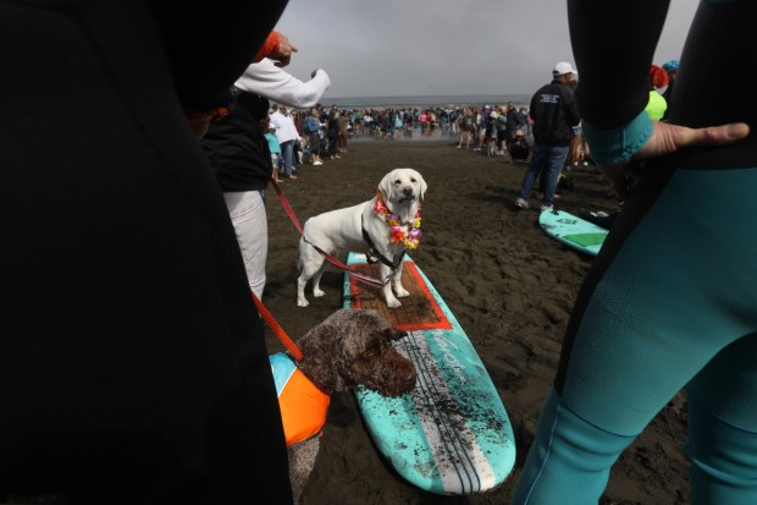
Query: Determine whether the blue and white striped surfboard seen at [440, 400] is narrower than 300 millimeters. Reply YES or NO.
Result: NO
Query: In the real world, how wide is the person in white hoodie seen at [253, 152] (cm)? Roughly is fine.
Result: 38
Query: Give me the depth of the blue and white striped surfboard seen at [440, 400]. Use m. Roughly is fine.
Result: 2.31
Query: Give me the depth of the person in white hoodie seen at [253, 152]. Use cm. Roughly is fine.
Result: 201
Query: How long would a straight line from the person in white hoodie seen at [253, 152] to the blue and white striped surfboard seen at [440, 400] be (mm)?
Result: 1457
